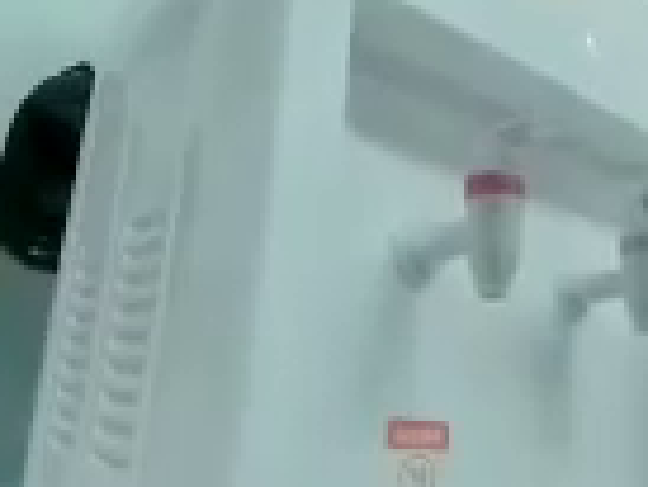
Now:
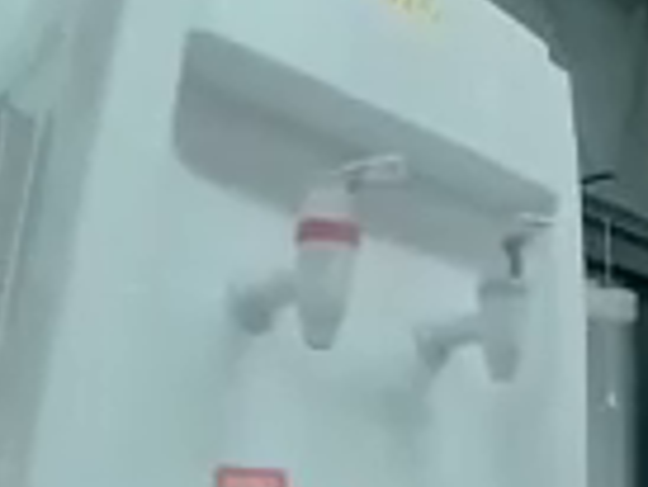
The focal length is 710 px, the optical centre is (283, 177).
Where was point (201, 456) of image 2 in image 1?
[375, 408]
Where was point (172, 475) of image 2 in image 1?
[348, 428]
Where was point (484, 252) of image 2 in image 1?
[623, 209]
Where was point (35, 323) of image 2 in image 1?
[231, 278]
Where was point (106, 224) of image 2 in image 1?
[299, 178]
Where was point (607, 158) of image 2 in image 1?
out of view
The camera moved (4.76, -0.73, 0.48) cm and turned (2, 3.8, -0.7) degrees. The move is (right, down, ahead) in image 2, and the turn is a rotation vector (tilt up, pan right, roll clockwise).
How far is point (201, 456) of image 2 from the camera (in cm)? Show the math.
Same point in image 1: (375, 408)
Lens distortion: too large to triangulate
Depth by eye ≈ 26.1 cm
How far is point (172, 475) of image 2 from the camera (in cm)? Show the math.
Same point in image 1: (348, 428)
Lens distortion: too large to triangulate
Depth by eye ≈ 25.1 cm
